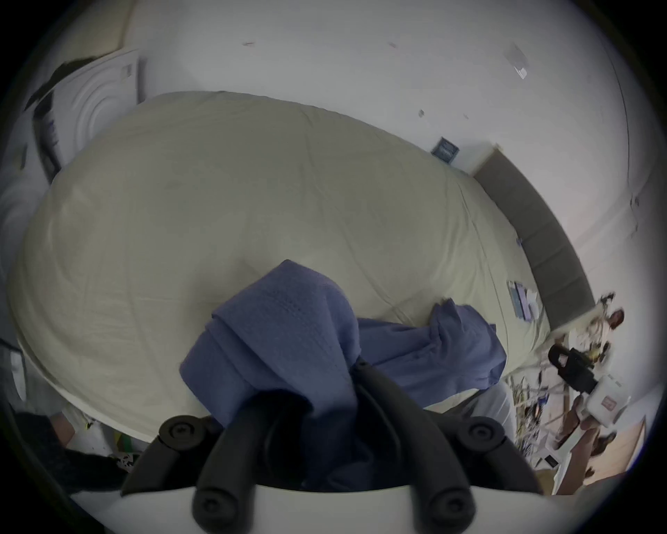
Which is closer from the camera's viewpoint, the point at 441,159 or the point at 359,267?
the point at 359,267

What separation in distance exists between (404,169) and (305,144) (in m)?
0.347

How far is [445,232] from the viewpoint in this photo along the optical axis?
0.486 meters

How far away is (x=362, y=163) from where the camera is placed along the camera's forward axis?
20.05 inches

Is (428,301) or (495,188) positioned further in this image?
(495,188)

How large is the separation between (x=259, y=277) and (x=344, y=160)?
40.2cm

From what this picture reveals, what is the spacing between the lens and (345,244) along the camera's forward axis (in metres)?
0.334

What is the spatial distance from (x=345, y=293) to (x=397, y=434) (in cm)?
24.1

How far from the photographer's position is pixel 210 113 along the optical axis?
441mm

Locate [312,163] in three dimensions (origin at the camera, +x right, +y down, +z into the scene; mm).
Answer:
(-50, -246, 425)

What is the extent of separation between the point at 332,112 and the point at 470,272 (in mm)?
893

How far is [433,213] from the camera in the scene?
1.679 ft

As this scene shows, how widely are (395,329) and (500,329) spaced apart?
0.393 metres

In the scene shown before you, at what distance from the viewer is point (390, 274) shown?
336 mm

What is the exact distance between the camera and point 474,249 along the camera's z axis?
1.684 feet

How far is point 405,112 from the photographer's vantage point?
2.694ft

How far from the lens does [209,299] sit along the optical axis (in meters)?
0.214

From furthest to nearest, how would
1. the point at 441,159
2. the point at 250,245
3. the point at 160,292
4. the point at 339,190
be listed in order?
1. the point at 441,159
2. the point at 339,190
3. the point at 250,245
4. the point at 160,292

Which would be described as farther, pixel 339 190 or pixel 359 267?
pixel 339 190

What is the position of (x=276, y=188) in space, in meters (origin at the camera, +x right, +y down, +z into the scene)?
(-0.110, -0.151, 0.345)

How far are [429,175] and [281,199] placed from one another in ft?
2.083

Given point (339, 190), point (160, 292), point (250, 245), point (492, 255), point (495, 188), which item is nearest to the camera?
point (160, 292)

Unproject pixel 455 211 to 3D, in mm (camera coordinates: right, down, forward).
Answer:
(423, -194, 585)
